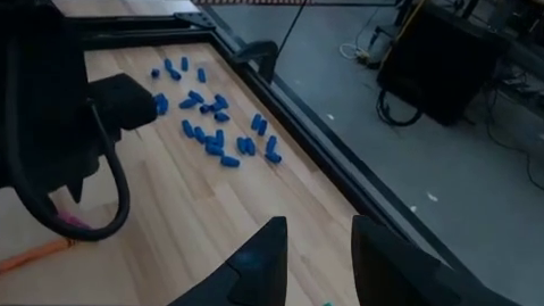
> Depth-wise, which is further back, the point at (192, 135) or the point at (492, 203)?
The point at (492, 203)
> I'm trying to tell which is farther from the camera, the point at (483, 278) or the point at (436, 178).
The point at (436, 178)
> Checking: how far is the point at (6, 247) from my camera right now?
1.1 ft
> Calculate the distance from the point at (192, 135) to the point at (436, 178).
5.8 ft
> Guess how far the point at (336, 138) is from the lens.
6.5 ft
